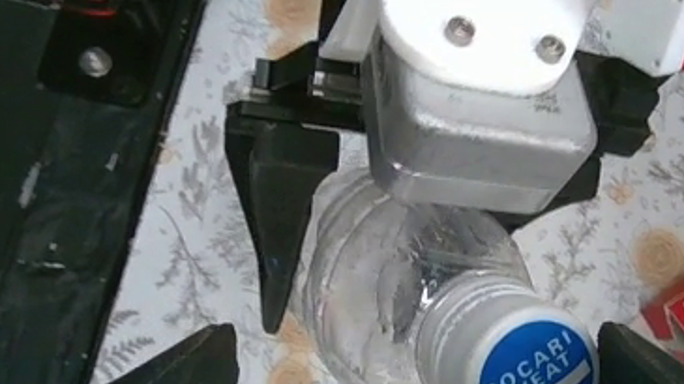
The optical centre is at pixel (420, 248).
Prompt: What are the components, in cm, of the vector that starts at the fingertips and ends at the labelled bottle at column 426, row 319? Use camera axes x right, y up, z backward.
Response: (0.3, 0.4, -0.9)

